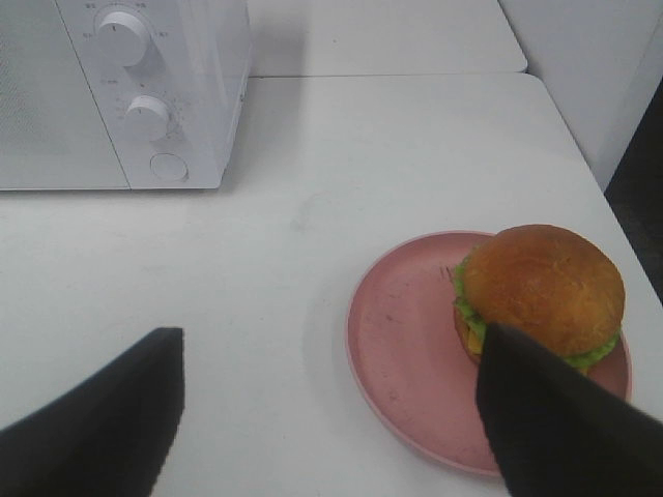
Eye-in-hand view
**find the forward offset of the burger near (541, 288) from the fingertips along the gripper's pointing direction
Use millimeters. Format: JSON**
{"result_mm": 189}

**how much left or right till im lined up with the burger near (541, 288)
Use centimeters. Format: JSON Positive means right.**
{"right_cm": 13.6}

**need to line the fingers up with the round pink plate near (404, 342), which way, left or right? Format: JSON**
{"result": "right"}

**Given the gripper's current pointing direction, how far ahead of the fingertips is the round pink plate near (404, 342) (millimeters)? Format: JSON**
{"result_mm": 253}

